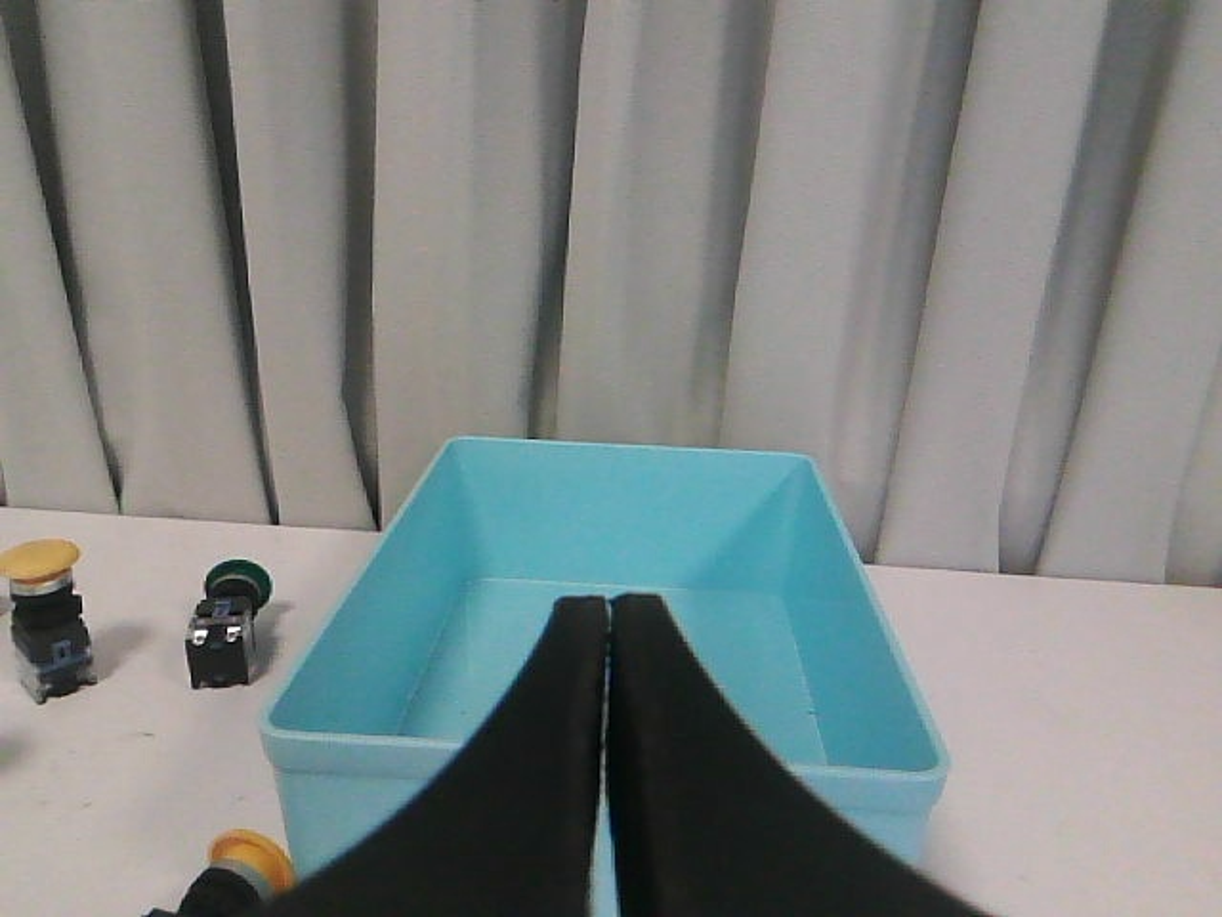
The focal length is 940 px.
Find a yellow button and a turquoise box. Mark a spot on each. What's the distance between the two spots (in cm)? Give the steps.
Yellow button: pixel (42, 612), depth ≈ 48.3 cm
Turquoise box: pixel (365, 717), depth ≈ 43.7 cm
Gap in the image plane ≈ 18.0 cm
Depth gap = 48.3 - 43.7 = 4.6 cm
Total distance = sqrt(gap in the image plane^2 + depth gap^2) = sqrt(18.0^2 + 4.6^2) = 18.6 cm
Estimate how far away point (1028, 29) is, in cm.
52.9
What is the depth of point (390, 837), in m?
0.065
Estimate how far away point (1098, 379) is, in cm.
61.1
